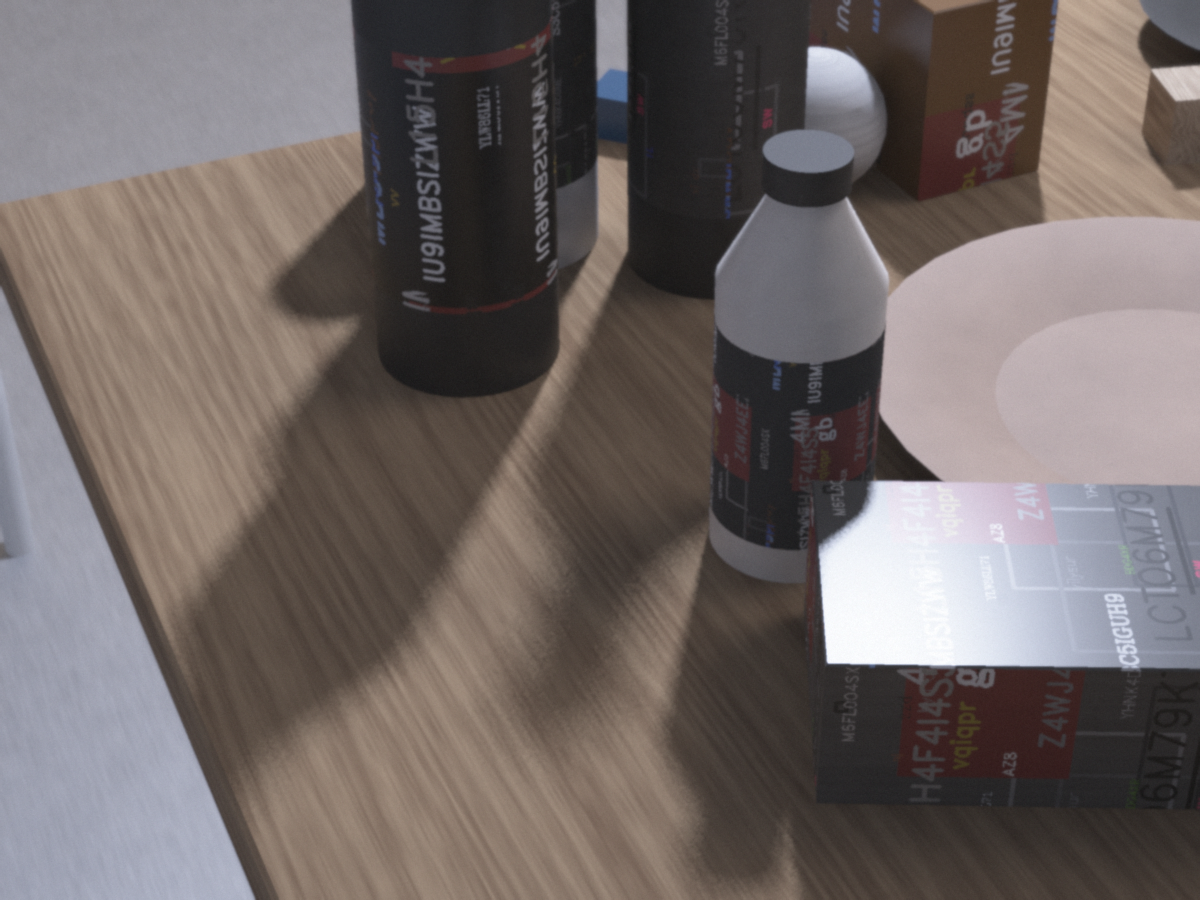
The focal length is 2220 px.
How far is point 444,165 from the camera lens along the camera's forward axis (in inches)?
32.95

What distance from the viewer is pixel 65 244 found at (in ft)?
3.286

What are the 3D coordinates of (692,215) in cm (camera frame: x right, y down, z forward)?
(3.9, -9.9, 93.6)

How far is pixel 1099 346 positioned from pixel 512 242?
25.0cm

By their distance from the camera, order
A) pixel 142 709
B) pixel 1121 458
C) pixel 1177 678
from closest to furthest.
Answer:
pixel 1177 678 < pixel 1121 458 < pixel 142 709

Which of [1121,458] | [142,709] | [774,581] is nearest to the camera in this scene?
[774,581]

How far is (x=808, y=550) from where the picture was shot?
76.1cm

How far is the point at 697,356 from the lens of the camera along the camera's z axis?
922 millimetres

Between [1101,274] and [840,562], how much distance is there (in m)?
0.297

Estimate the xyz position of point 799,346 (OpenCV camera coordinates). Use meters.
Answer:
(0.067, -0.035, 0.741)

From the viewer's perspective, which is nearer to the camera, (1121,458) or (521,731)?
(521,731)

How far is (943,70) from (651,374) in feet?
0.679

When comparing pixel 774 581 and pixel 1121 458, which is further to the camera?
pixel 1121 458

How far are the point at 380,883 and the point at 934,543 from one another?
0.208 metres

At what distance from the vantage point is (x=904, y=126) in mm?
1018

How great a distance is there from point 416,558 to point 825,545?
16.8 centimetres

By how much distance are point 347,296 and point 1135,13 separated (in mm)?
489

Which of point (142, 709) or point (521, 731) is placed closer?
point (521, 731)

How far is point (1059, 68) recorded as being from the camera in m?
1.139

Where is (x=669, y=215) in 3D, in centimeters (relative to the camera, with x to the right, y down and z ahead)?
(2.9, -9.9, 94.1)

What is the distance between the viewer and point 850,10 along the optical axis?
1035 millimetres

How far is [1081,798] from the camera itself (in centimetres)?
70.3

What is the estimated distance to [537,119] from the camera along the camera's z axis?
84.5cm
